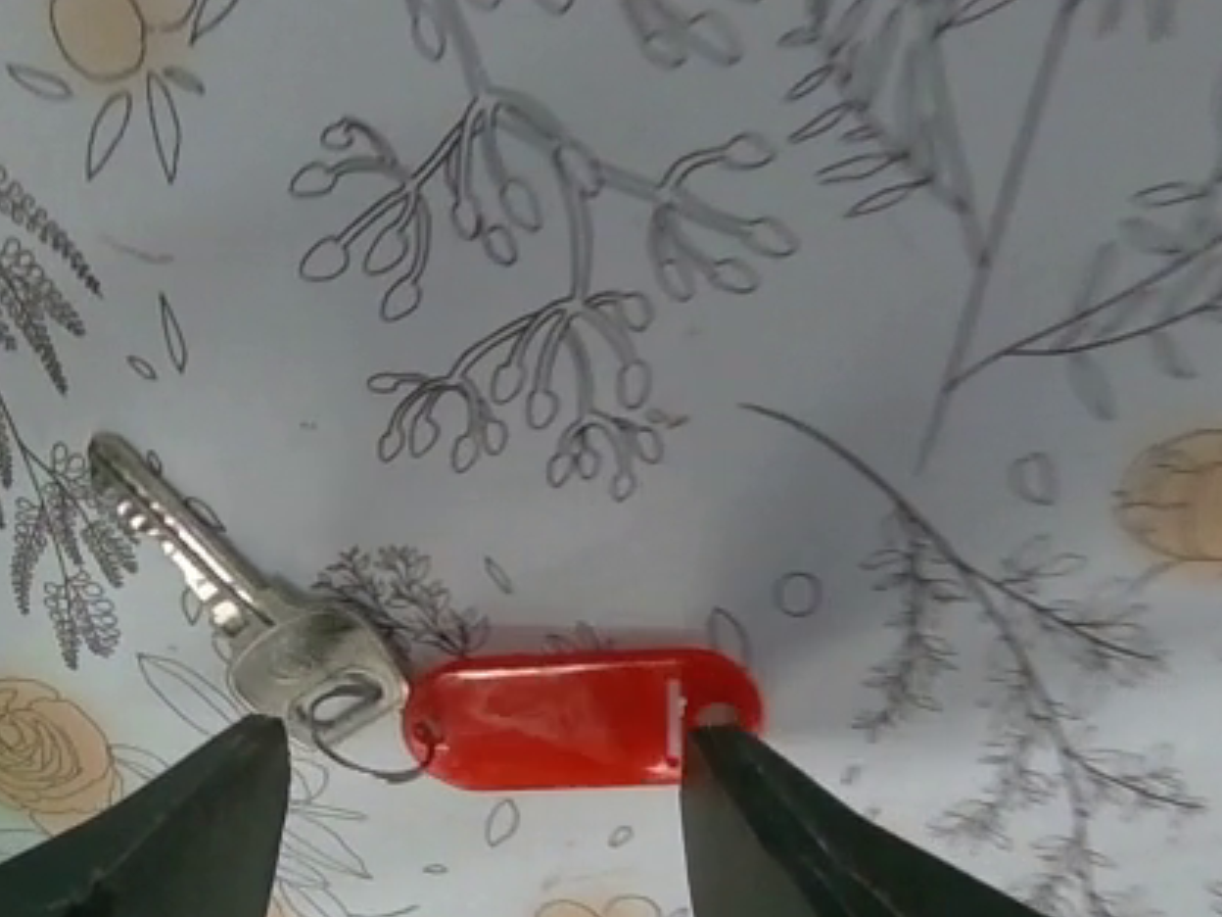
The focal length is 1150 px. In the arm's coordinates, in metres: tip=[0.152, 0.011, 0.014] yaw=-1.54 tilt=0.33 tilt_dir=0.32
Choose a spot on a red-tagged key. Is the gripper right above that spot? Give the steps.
Red-tagged key: at (594, 715)
Spot straight below the gripper: (482, 715)
Offset right in the image ≈ 0.015 m
Offset up in the image ≈ 0.001 m
Image right, in the arm's axes = (cos(yaw), sin(yaw)) = (cos(-1.54), sin(-1.54)) = (0.031, -1.000)
Image up, in the arm's axes = (-sin(yaw), cos(yaw)) = (1.000, 0.031)
Move = offset right · image right + offset up · image up = 0.015 · (0.031, -1.000) + 0.001 · (1.000, 0.031) = (0.001, -0.015) m
Target = tip + move = (0.152, 0.011) + (0.001, -0.015) = (0.153, -0.004) m
Distance to move = √(0.001² + (-0.015)²) = 0.015 m
Lined up (within 0.02 m)? 0.015 < 0.02, so yes
